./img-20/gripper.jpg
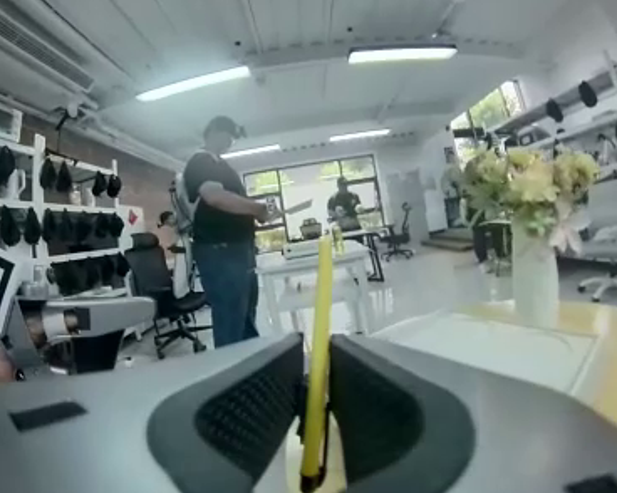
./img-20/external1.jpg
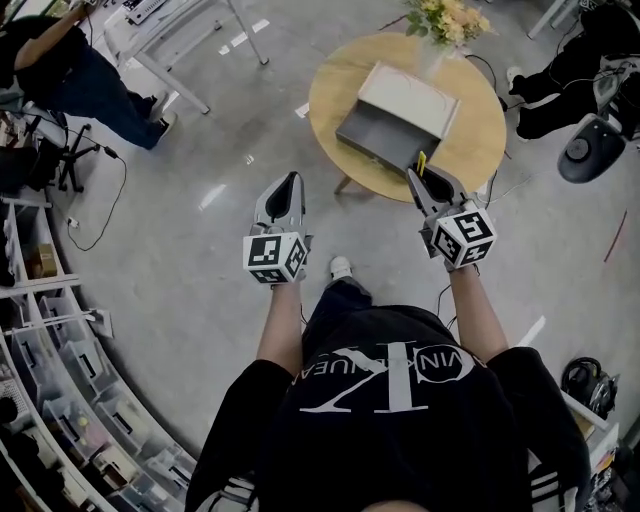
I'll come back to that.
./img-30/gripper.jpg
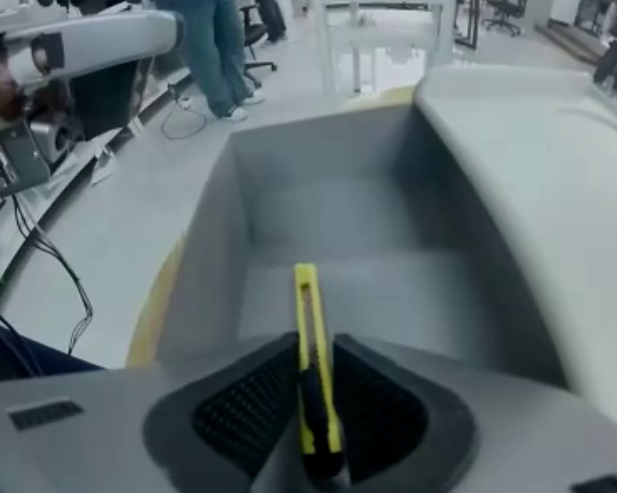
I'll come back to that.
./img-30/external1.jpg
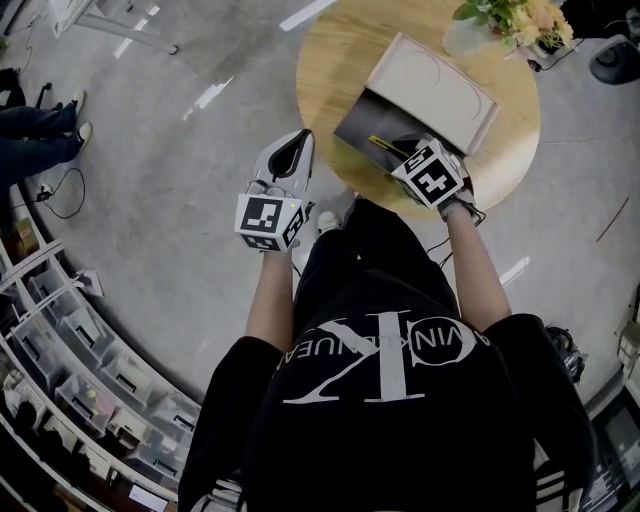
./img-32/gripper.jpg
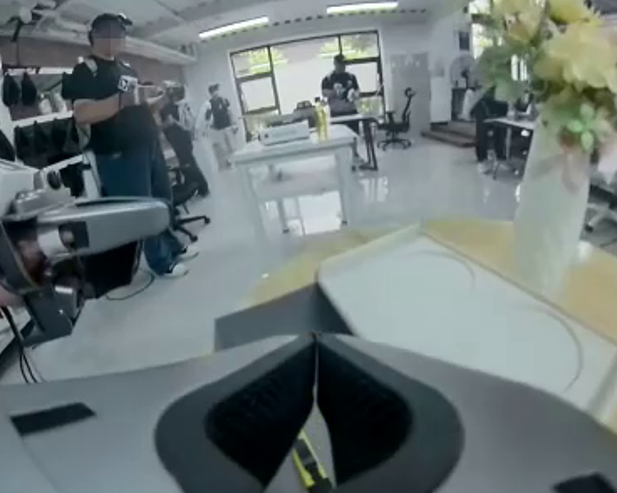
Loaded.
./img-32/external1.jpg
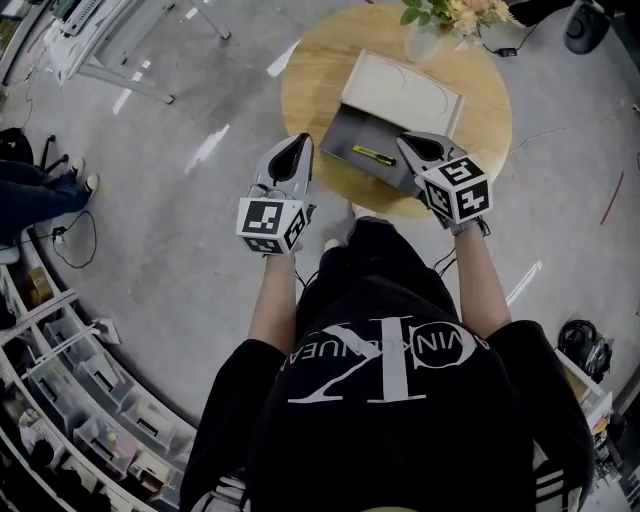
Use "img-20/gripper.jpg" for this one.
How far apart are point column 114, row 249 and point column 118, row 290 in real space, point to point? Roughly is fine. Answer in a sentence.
The straight-line distance between point column 114, row 249 and point column 118, row 290 is 0.5 m.
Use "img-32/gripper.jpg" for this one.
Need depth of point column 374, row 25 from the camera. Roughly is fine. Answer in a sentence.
The camera sees point column 374, row 25 at a depth of 3.6 m.
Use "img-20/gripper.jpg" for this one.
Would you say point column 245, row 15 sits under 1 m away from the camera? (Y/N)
N
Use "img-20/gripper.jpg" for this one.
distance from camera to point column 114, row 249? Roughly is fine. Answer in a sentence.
In camera coordinates, point column 114, row 249 has a depth of 2.4 m.
